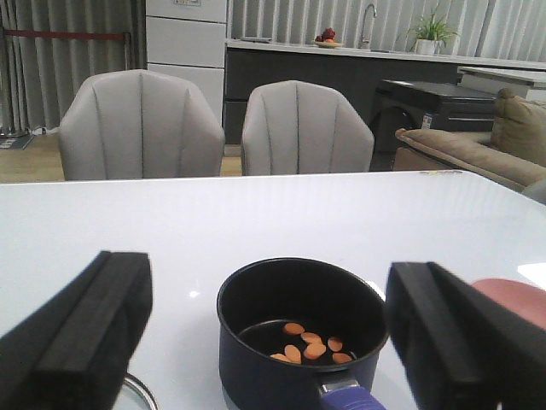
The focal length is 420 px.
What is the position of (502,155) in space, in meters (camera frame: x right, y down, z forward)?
(0.869, -0.114, 1.606)

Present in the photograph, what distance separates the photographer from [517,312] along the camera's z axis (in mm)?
532

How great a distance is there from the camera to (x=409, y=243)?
0.747 metres

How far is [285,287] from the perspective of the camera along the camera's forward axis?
0.496m

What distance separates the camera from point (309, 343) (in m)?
0.477

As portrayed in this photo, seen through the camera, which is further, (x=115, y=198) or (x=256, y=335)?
(x=115, y=198)

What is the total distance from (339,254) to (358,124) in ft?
2.702

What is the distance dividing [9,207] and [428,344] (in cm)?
82.4

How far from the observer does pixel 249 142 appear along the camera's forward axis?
1303 mm

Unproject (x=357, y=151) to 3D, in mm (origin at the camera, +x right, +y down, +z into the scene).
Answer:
(284, -117, 1425)

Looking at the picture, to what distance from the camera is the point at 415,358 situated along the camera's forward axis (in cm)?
8.7

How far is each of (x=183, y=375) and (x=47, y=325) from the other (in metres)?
0.390

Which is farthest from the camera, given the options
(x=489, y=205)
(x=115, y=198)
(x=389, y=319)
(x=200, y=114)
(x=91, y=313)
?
(x=200, y=114)

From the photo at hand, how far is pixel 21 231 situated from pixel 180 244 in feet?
0.820

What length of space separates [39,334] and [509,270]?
75.5cm

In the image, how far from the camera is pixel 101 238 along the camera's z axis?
0.666 meters

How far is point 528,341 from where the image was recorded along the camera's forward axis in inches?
2.75

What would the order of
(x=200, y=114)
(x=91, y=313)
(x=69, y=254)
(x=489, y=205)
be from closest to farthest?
1. (x=91, y=313)
2. (x=69, y=254)
3. (x=489, y=205)
4. (x=200, y=114)

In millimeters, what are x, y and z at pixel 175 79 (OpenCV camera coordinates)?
(-319, -343, 1359)

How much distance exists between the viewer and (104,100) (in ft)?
4.124

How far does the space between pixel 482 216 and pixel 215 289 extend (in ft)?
2.024

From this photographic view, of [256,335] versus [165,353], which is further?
[256,335]

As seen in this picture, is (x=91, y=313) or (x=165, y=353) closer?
(x=91, y=313)
